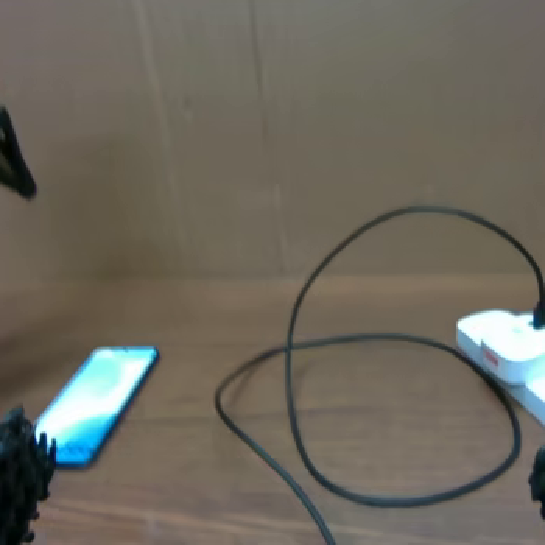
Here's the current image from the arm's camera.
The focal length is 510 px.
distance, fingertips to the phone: 430 millimetres
